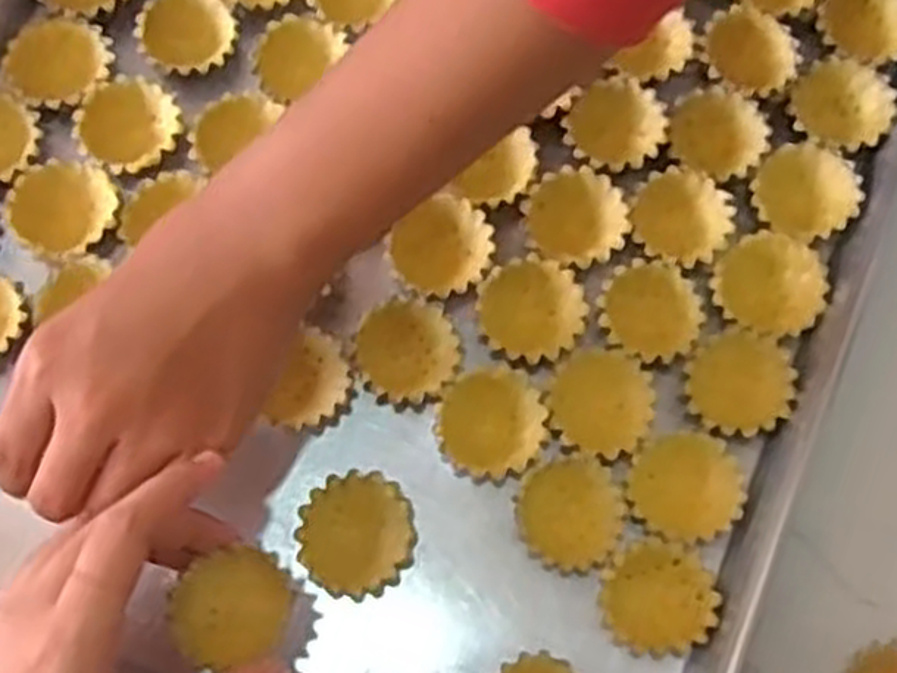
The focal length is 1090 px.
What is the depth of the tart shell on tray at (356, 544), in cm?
43.6
